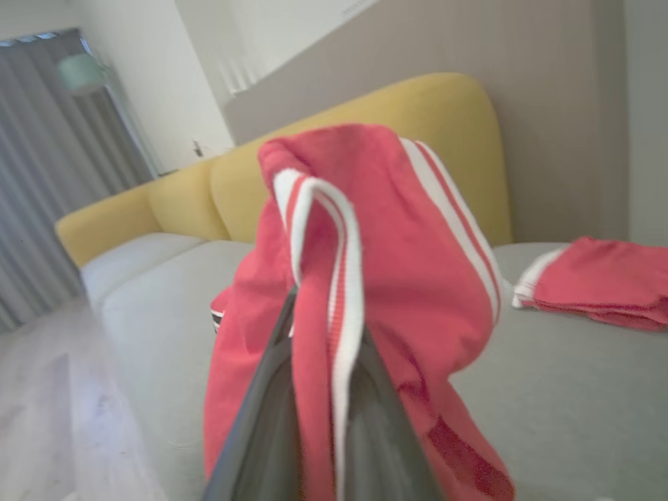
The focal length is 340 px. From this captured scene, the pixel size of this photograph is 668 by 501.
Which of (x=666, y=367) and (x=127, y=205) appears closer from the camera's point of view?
(x=666, y=367)

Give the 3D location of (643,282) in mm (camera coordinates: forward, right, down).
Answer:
(353, 320, 33)

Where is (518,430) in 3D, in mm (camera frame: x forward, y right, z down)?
(280, 155, 151)

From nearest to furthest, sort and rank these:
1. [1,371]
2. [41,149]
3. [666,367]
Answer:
[666,367] → [1,371] → [41,149]

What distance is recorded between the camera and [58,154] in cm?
276.5

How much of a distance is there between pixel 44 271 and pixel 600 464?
143.90 inches

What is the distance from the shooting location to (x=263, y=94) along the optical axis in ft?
4.70

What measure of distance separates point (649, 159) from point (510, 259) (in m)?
0.58

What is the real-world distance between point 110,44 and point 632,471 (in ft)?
10.88

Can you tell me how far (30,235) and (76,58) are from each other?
1.46m

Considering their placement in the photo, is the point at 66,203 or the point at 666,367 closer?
the point at 666,367

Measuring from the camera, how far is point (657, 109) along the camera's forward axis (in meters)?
0.78

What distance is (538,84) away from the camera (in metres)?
0.72

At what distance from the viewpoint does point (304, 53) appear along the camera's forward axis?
116.2cm

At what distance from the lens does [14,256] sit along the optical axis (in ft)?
8.54

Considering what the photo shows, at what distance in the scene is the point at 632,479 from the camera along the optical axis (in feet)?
0.73

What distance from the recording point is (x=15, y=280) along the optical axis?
2.61 m

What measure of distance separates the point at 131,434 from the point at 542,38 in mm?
1496

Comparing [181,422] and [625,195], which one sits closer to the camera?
[181,422]

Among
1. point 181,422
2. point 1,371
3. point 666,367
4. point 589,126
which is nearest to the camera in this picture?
point 666,367

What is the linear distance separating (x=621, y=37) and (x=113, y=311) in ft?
4.91

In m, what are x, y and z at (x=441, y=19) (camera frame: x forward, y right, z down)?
(0.804, 0.248, -0.535)

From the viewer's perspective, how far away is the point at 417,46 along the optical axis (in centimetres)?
87.1
